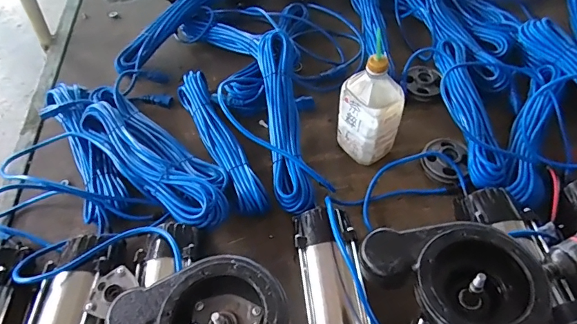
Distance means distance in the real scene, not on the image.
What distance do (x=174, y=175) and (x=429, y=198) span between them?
444 mm

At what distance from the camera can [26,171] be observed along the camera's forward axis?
81.0 centimetres

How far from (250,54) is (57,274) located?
0.553 meters

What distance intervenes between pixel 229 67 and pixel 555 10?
811 mm

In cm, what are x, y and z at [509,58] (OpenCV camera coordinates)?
(48.8, -22.8, 92.6)

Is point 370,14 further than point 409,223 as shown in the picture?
Yes

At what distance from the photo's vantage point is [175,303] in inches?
15.60

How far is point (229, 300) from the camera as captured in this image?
411 millimetres

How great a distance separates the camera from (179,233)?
61.2 centimetres

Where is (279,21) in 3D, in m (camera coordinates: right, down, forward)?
(-0.020, -0.334, 0.992)

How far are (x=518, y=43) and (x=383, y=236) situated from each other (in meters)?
0.694

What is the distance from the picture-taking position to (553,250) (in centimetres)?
54.8

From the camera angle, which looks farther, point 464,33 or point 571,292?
point 464,33

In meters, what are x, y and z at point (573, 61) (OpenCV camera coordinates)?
(0.546, -0.193, 0.805)

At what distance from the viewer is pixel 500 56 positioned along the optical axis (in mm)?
902

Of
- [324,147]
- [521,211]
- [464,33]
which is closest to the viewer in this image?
[521,211]

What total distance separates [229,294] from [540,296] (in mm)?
287

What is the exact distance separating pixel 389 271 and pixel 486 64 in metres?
0.612

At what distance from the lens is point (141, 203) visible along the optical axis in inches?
27.91

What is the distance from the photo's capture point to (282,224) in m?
0.704

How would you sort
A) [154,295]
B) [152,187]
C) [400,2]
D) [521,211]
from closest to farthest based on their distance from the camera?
[154,295] < [521,211] < [152,187] < [400,2]

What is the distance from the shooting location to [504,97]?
2.735 ft

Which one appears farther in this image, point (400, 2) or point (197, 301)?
point (400, 2)
